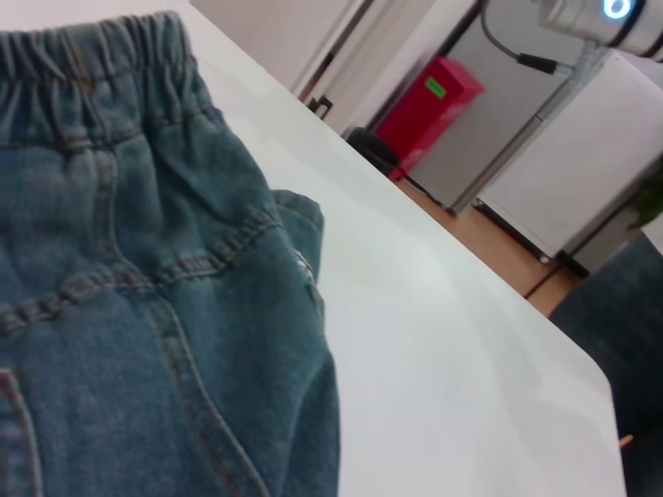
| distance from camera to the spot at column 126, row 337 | 26 cm |
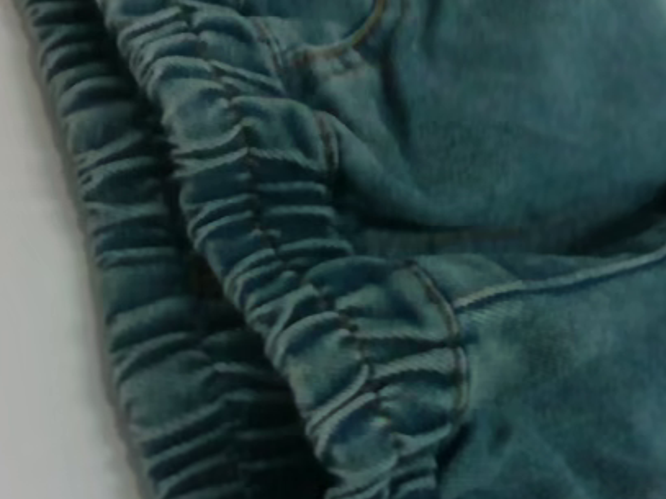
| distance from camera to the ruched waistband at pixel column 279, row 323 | 19 cm |
